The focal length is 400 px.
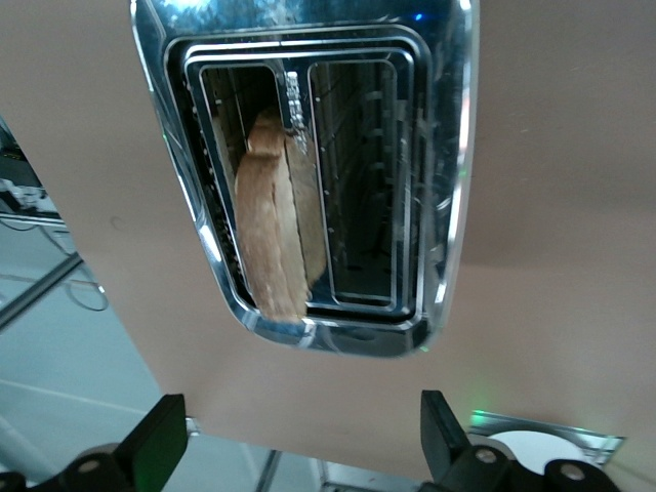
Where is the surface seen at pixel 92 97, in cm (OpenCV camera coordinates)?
(-25.1, -16.0, 41.4)

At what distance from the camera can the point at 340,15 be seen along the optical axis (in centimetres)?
14.9

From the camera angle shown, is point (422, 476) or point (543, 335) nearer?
point (543, 335)

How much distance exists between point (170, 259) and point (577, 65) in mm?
497

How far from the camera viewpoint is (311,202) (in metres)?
0.208

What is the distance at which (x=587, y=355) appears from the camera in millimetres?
464

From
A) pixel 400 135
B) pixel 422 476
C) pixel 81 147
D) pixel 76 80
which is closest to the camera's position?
pixel 400 135

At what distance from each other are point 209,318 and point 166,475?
0.487 metres

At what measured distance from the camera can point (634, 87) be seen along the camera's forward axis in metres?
0.297

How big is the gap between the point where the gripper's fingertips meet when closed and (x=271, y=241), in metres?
0.069

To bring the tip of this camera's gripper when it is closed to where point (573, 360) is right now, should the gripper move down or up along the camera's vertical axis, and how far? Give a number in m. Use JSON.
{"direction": "down", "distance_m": 0.070}

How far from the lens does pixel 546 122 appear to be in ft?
1.067

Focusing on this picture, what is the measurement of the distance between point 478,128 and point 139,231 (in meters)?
0.426

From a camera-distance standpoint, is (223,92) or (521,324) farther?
(521,324)

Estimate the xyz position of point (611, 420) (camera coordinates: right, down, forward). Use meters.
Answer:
(0.372, 0.227, 0.523)

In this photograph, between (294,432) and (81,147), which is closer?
(81,147)

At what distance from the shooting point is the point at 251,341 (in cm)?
61.0

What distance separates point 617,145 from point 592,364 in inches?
11.00

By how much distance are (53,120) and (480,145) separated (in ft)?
1.503

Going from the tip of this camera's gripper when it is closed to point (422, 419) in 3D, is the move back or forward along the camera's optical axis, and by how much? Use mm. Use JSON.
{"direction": "back", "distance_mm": 20}

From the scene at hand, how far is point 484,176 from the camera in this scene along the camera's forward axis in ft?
1.202

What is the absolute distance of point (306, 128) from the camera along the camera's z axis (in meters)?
0.184

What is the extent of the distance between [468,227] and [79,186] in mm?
471

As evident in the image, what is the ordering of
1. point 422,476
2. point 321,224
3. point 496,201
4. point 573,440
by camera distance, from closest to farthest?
point 321,224 < point 496,201 < point 573,440 < point 422,476

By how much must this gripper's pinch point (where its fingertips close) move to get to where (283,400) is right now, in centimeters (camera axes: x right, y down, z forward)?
(-7.4, 20.2, 53.3)

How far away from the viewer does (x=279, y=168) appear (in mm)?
179

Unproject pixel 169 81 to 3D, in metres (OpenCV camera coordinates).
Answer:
(-0.075, -0.079, 0.184)
